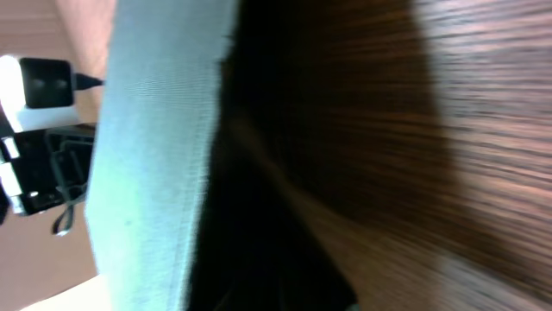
the depth at the surface at <433, 36>?
A: 60 millimetres
B: 93 millimetres

A

Quick one: depth of the surface at <364, 257>?
A: 101 millimetres
B: 72 millimetres

A

How much distance separates the camera from the surface at <24, 135>?
A: 128 millimetres
B: 218 millimetres

B

Quick one: depth of the surface at <403, 62>?
A: 96 millimetres
B: 138 millimetres
C: 47 millimetres
D: 67 millimetres

D

